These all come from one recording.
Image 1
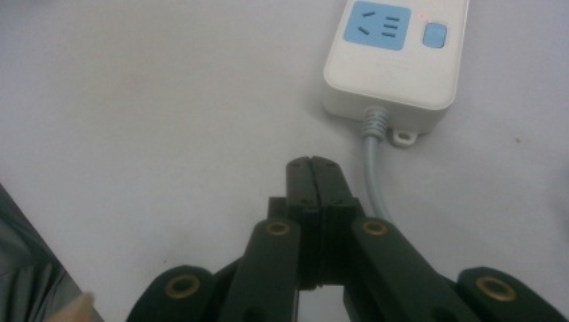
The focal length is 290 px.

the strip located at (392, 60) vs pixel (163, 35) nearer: The strip located at (392, 60).
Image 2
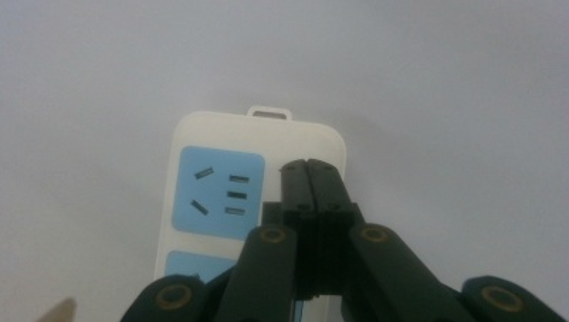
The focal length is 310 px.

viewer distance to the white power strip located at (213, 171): 12.3 cm.
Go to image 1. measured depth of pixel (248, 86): 19.5 cm.
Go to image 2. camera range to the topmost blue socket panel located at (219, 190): 12.3 cm.
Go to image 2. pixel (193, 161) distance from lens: 12.4 cm.
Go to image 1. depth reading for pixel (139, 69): 20.9 cm.
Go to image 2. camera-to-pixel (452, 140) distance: 14.7 cm.
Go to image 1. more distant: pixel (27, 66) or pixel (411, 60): Pixel (27, 66).
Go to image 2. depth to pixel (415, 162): 14.7 cm.
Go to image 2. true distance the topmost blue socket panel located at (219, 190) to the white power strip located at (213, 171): 0.8 cm.
